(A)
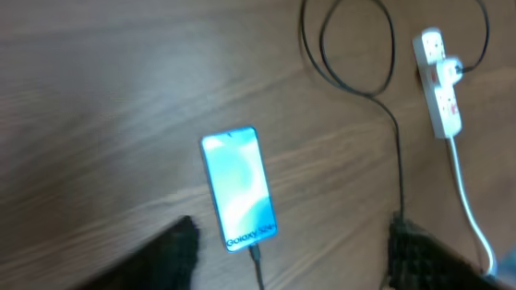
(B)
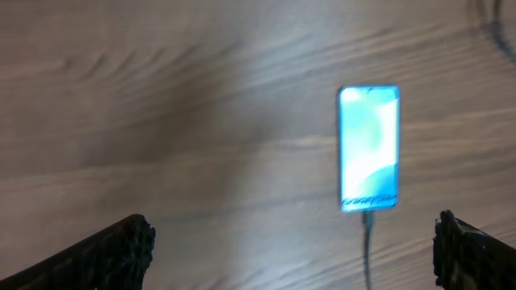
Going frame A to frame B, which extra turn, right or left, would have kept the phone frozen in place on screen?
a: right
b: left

a

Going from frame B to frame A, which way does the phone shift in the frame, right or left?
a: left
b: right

a

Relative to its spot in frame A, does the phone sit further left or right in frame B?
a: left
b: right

b

